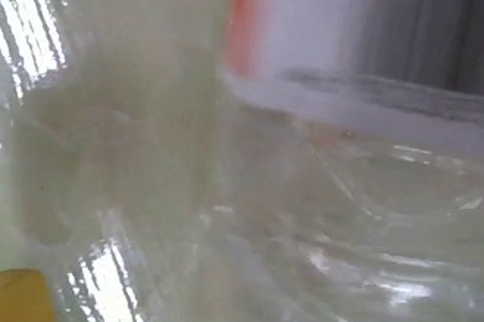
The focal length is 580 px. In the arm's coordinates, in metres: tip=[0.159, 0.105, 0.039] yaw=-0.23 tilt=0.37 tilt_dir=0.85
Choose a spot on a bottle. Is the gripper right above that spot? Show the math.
Bottle: at (380, 174)
Where the gripper would land: (306, 199)
Gap right in the picture ≈ 0.016 m
Gap up in the picture ≈ 0.005 m
Picture right, in the arm's axes = (cos(yaw), sin(yaw)) = (cos(-0.23), sin(-0.23)) = (0.974, -0.228)
Picture up, in the arm's axes = (-sin(yaw), cos(yaw)) = (0.228, 0.974)
Move = gap right · picture right + gap up · picture up = 0.016 · (0.974, -0.228) + 0.005 · (0.228, 0.974) = (0.017, 0.001) m
Goal = tip + move = (0.159, 0.105) + (0.017, 0.001) = (0.176, 0.106) m
Length of the move = √(0.017² + 0.001²) = 0.017 m
Lined up (within 0.02 m)? 0.017 < 0.02, so yes
